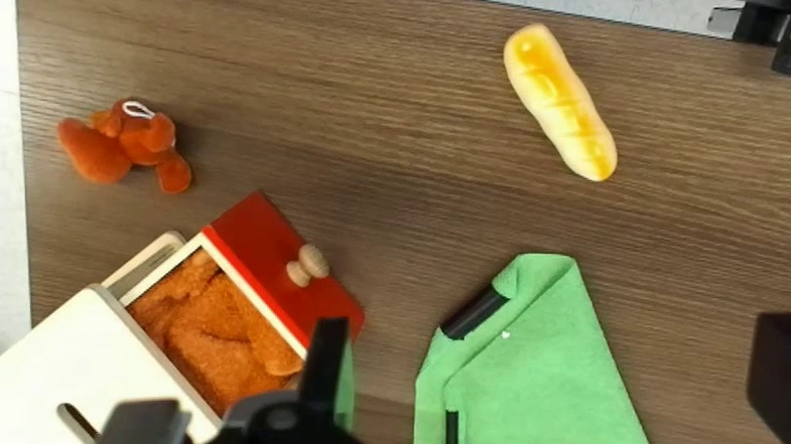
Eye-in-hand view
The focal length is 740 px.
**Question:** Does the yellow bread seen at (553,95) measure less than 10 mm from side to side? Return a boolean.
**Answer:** False

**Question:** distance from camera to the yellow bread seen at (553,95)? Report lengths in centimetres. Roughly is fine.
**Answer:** 41

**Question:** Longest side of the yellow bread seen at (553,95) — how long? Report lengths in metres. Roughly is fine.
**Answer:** 0.10

